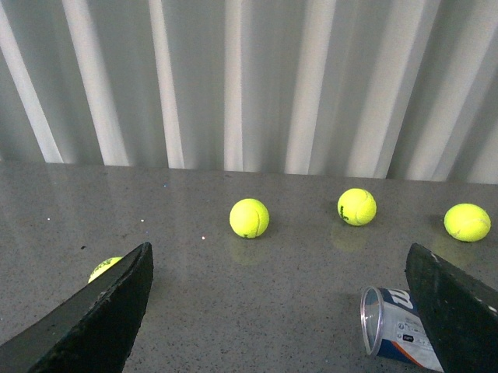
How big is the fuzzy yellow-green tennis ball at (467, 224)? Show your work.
Physical size: about 6.6 cm
Opposite edges: (467, 203), (467, 241)
Apparent size = 241 - 203 = 38 px
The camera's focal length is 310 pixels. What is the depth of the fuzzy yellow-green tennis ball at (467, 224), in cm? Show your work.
Distance = focal length * physical size / apparent size = 310 * 6.6 / 38 = 53.8 cm
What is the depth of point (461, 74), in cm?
60.9
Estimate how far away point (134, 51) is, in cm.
62.5
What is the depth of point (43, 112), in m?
0.666
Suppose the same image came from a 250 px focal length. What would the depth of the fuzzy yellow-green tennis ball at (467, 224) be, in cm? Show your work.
Distance = focal length * physical size / apparent size = 250 * 6.6 / 38 = 43.4 cm
